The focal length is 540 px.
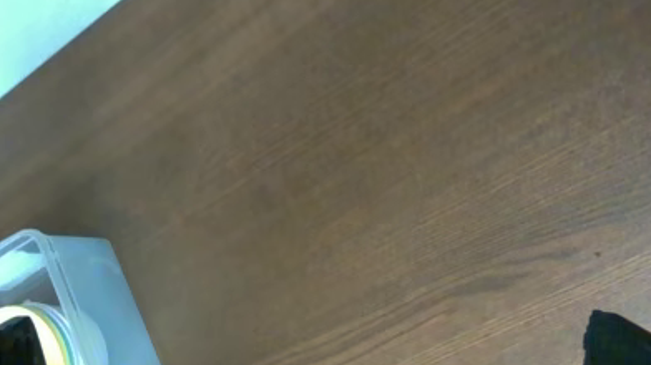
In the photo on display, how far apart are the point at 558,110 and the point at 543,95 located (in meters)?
0.016

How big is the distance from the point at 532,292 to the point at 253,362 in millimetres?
238

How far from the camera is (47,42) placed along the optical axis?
0.555 metres

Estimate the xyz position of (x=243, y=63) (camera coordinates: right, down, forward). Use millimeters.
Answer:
(-77, -112, 497)

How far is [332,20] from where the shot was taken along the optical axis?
0.470 metres

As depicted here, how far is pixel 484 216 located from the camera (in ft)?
1.382

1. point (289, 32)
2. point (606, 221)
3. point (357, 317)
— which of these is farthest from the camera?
point (289, 32)

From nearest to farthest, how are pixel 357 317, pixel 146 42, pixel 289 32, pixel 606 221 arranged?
pixel 606 221 < pixel 357 317 < pixel 289 32 < pixel 146 42

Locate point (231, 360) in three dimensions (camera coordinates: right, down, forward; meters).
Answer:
(-0.084, 0.157, 0.483)

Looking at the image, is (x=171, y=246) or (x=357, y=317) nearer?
(x=357, y=317)

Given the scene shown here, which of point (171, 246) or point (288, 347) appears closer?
point (288, 347)

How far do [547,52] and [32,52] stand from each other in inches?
20.02

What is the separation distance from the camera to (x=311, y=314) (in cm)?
46.2

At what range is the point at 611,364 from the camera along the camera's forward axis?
90 millimetres

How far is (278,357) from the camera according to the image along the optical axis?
0.470 metres

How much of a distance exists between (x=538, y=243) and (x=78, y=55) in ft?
1.597

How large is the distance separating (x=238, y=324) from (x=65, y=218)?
22.5 centimetres

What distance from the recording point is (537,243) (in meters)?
0.408

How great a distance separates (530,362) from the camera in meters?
0.407

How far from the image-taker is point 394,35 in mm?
452

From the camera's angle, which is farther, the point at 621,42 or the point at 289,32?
the point at 289,32

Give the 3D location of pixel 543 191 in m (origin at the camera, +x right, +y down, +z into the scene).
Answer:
(0.162, 0.006, 0.409)

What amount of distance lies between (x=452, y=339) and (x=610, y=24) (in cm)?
26.4
